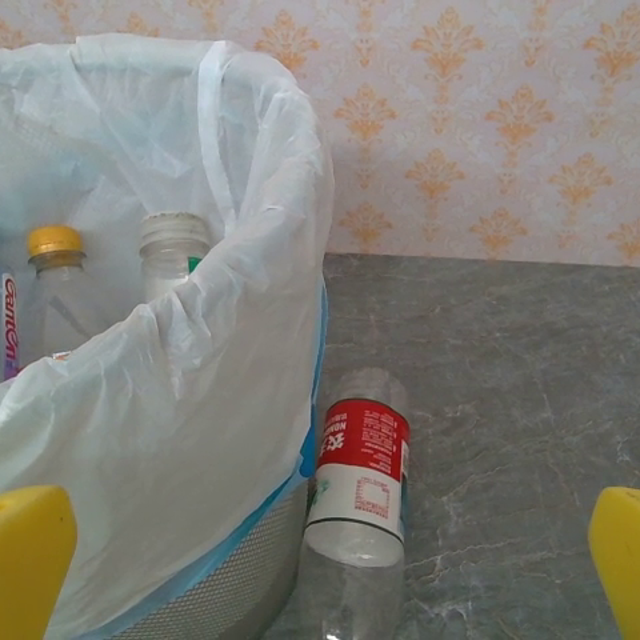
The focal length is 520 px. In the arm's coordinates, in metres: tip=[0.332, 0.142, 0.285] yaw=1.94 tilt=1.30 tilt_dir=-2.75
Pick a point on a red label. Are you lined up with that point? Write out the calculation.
Red label: at (356, 474)
Spot straight below the gripper: below the picture
Error right in the picture ≈ 0.001 m
Error up in the picture ≈ 0.133 m
Picture right, in the arm's axes = (cos(yaw), sin(yaw)) = (cos(1.94), sin(1.94)) = (-0.361, 0.933)
Picture up, in the arm's axes = (-sin(yaw), cos(yaw)) = (-0.933, -0.361)
Move = error right × picture right + error up × picture up = 0.001 × (-0.361, 0.933) + 0.133 × (-0.933, -0.361) = (-0.124, -0.047) m
Target = tip + move = (0.332, 0.142) + (-0.124, -0.047) = (0.208, 0.095) m
Distance to move = √((-0.124)² + (-0.047)²) = 0.133 m
Lined up (within 0.02 m)? 0.133 ≥ 0.02, so no
